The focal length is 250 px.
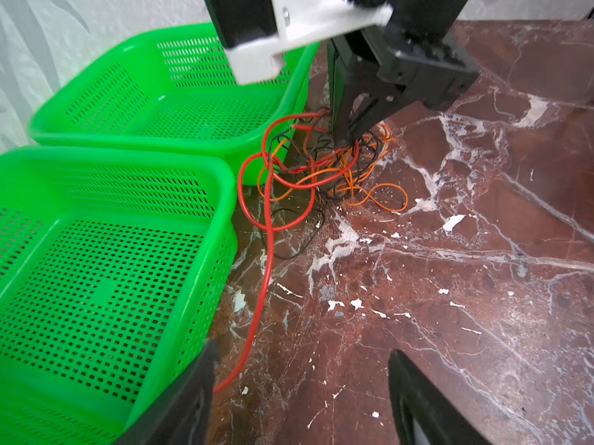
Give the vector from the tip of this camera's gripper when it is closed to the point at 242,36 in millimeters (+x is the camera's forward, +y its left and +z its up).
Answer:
(36, 29, 141)

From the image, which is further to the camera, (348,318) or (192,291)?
(348,318)

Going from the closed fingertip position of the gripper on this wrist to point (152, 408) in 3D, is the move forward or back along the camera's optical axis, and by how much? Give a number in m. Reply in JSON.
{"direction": "back", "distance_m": 0.027}

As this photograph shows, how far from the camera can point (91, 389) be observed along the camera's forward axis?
0.832 ft

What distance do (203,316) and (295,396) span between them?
105 mm

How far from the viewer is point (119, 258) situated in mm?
325

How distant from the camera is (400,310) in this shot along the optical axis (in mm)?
234

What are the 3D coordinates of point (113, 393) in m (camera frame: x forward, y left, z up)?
(0.249, 0.180, -0.157)

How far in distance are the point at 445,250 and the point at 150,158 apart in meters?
0.319

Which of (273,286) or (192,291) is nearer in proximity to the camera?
(192,291)

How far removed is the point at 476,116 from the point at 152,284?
0.456 m

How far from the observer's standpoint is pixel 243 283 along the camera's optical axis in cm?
28.1

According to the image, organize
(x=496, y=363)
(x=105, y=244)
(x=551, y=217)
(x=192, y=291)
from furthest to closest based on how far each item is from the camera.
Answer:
(x=105, y=244)
(x=551, y=217)
(x=496, y=363)
(x=192, y=291)

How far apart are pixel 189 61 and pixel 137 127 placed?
5.72 inches

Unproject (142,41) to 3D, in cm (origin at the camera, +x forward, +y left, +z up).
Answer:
(44.0, 27.0, 29.5)

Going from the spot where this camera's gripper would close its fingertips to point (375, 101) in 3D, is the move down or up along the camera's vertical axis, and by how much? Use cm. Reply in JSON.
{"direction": "up", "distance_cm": 14.1}

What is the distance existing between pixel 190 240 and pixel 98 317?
0.125m

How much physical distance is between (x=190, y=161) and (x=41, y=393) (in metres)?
0.264

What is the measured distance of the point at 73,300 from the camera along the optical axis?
30.8 centimetres

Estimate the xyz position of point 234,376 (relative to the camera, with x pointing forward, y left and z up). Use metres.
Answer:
(0.236, 0.058, -0.136)

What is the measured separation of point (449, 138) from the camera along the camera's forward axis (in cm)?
31.9

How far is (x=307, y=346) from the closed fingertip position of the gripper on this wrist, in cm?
15.4

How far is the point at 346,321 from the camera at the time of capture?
240 mm

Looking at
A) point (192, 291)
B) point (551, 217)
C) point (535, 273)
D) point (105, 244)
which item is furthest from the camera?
point (105, 244)

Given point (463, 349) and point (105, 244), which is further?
point (105, 244)

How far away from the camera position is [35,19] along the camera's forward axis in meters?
0.369

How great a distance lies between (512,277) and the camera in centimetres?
22.8
